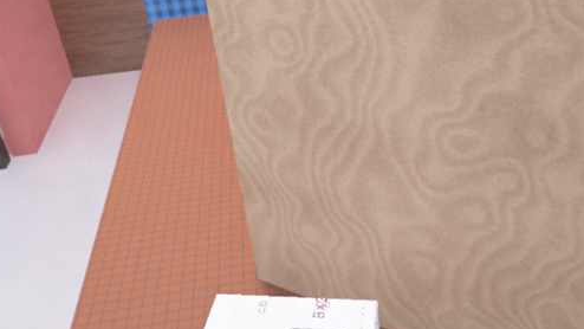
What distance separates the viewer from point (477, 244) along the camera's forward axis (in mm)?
425

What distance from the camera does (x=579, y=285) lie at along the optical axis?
0.396 m

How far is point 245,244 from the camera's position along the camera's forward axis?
2.071ft

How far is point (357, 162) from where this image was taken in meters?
0.446

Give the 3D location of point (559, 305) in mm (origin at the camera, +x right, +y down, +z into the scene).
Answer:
(173, 91, 414)

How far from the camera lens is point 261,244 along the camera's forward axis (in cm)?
56.0

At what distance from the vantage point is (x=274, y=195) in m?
0.515

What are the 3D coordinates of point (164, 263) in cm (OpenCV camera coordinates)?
(-11.8, 9.2, 62.3)

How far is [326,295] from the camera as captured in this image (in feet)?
1.796

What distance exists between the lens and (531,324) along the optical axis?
437 mm

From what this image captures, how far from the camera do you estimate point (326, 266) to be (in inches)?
20.75
